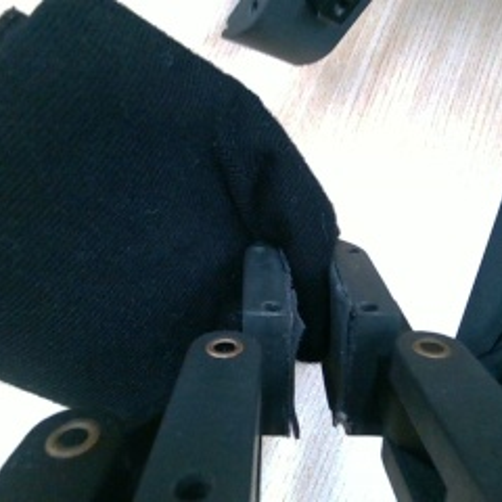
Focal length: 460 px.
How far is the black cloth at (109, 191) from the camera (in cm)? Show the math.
Real span ≈ 6.6 cm
Edge pixels: (24, 387), (175, 42)
Span in the image = √((175 − 24)² + (387 − 42)²) = 377 px
Distance = focal length × real span / span in the image = 460 × 6.6 / 377 = 8.1 cm
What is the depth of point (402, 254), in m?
0.137
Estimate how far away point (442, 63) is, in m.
0.150
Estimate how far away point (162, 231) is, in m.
0.083
